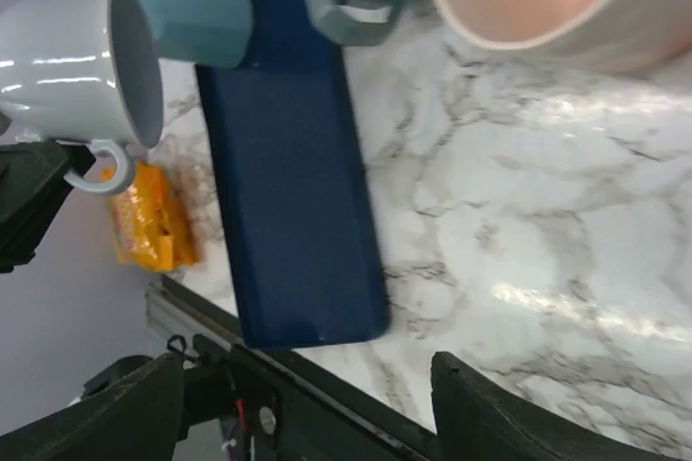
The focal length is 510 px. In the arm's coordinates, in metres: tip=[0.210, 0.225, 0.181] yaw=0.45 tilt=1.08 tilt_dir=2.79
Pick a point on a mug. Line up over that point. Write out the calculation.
Mug: at (53, 62)
Where the gripper would land: (585, 294)
Offset right in the image ≈ -0.176 m
Offset up in the image ≈ 0.117 m
Image right, in the arm's axes = (cos(yaw), sin(yaw)) = (cos(0.45), sin(0.45)) = (0.900, 0.435)
Image up, in the arm's axes = (-sin(yaw), cos(yaw)) = (-0.435, 0.900)
Move = offset right * image right + offset up * image up = -0.176 * (0.900, 0.435) + 0.117 * (-0.435, 0.900) = (-0.209, 0.029) m
Goal = tip + move = (0.210, 0.225) + (-0.209, 0.029) = (0.001, 0.254) m
Length of the move = sqrt((-0.209)^2 + 0.029^2) = 0.211 m
Lined up before moving (within 0.02 m)? 0.211 >= 0.02, so no
